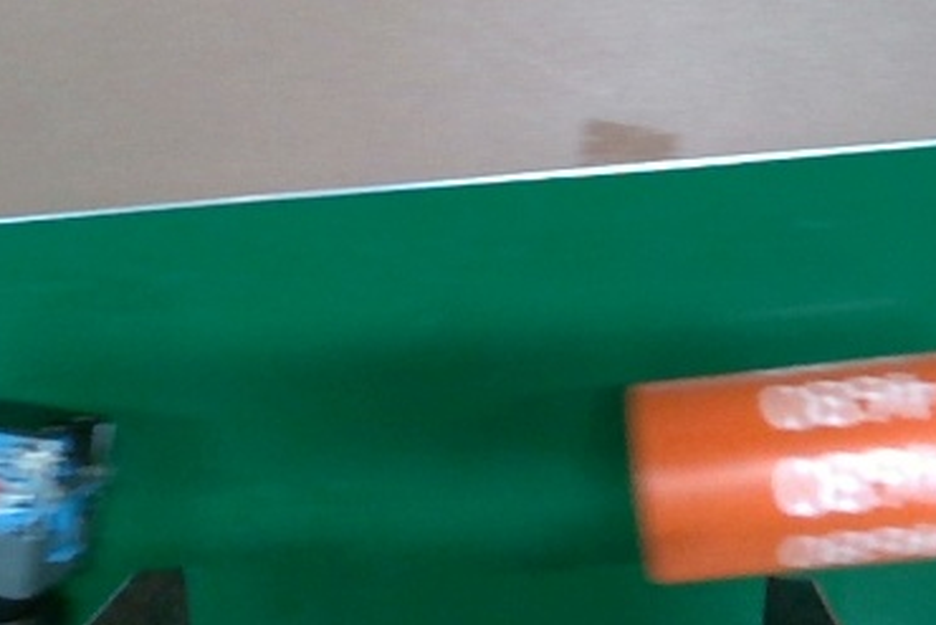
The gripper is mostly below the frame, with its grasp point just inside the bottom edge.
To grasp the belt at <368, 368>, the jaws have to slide left.
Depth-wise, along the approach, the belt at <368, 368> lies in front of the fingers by 3.2 in.
